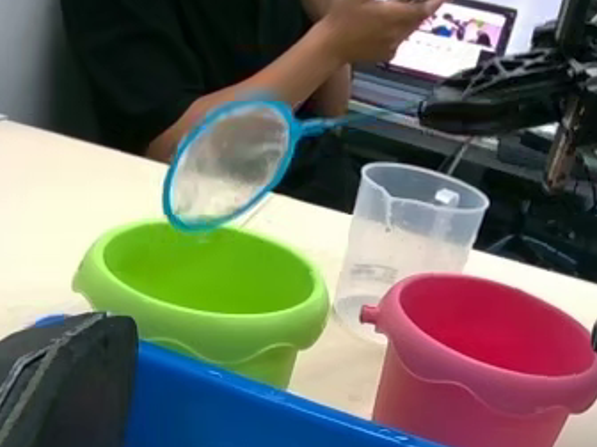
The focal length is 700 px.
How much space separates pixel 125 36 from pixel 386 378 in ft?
2.268

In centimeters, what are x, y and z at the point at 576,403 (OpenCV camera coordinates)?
(12.8, 8.3, 31.1)

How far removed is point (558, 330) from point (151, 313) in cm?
23.5

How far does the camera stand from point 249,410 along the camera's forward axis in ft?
0.958

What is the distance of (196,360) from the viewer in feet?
1.009

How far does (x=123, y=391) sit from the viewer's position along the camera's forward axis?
0.313ft

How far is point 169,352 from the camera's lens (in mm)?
314

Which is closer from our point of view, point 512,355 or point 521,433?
point 521,433

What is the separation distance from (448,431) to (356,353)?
187 millimetres

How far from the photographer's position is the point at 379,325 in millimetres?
360

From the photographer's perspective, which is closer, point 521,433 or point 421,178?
point 521,433

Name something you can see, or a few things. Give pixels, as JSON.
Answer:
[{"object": "clear cup", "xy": [414, 240]}]

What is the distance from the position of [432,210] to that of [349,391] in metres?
0.135

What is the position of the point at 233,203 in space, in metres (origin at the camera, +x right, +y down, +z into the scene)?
(-0.036, -0.011, 0.395)

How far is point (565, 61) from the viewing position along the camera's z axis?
0.358 metres

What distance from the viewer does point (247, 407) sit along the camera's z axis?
11.50 inches

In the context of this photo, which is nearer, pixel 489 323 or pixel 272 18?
pixel 489 323

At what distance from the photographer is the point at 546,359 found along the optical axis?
0.407 metres
